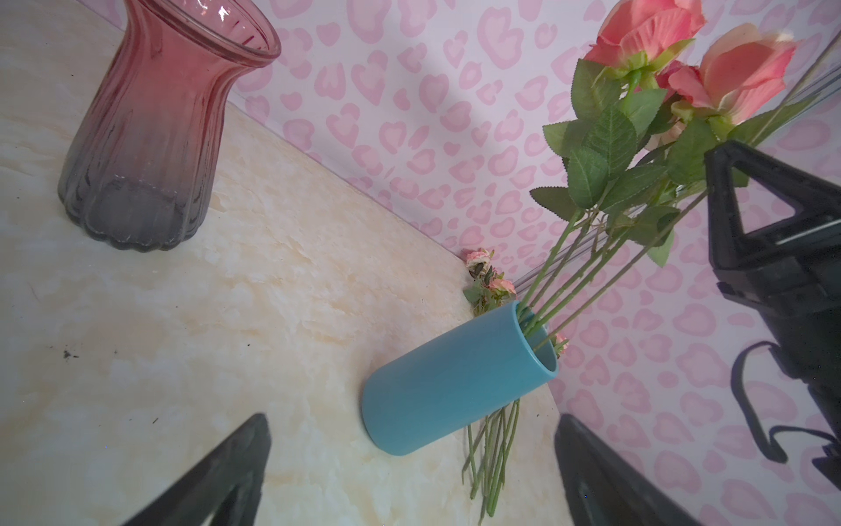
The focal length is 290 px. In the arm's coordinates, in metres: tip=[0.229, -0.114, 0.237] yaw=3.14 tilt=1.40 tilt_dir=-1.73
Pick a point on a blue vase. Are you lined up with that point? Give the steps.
Blue vase: pixel (458, 382)
Spot straight below the gripper: below the picture
Offset right in the picture ~ 0.147 m
Offset up in the picture ~ 0.106 m
Picture right, in the arm's axes = (cos(yaw), sin(yaw)) = (cos(3.14), sin(3.14)) = (-1.000, 0.002)
Picture up, in the arm's axes = (-sin(yaw), cos(yaw)) = (-0.002, -1.000)
Move = offset right * picture right + offset up * picture up = 0.147 * (-1.000, 0.002) + 0.106 * (-0.002, -1.000) = (-0.147, -0.106) m
Goal = tip + move = (0.229, -0.114) + (-0.147, -0.106) = (0.082, -0.220) m
Length of the move = sqrt((-0.147)**2 + (-0.106)**2) = 0.181 m
Lined up (within 0.02 m)? 0.181 >= 0.02, so no
